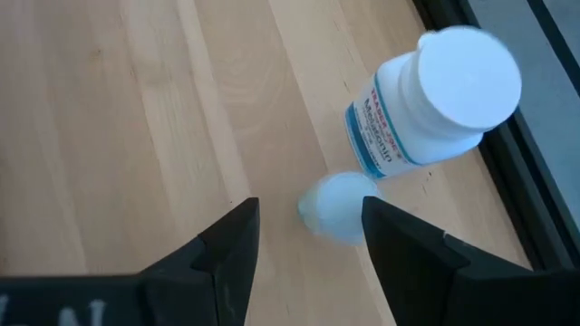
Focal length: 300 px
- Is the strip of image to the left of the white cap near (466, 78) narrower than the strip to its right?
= no
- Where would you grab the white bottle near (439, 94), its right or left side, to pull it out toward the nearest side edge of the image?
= right
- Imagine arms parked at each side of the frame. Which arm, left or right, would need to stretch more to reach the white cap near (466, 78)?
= left
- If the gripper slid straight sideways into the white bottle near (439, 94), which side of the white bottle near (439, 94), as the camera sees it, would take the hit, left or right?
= left
